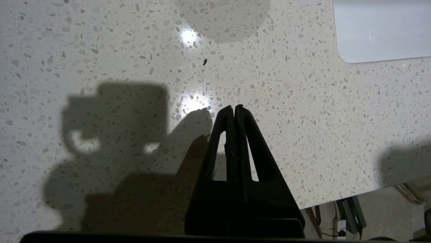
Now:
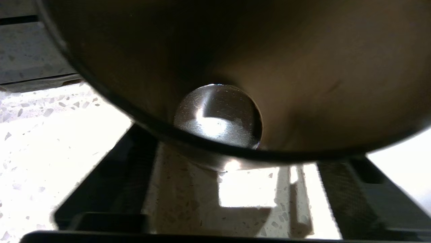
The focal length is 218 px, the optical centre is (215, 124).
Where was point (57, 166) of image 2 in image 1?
out of view
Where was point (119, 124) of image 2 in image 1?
out of view
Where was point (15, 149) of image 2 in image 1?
out of view
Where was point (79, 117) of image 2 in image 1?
out of view
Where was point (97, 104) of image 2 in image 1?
out of view
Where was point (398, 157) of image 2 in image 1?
[354, 10]
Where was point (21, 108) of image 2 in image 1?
out of view
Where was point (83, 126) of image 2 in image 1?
out of view
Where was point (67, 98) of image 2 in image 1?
out of view
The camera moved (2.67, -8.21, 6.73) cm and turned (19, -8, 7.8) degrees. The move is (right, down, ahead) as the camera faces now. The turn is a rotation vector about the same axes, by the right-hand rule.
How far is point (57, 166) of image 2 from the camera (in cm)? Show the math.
Same point in image 1: out of view, so can't triangulate
Estimated depth ~ 12.8 cm
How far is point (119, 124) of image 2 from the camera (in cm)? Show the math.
Same point in image 1: out of view, so can't triangulate
Estimated depth ~ 13.9 cm
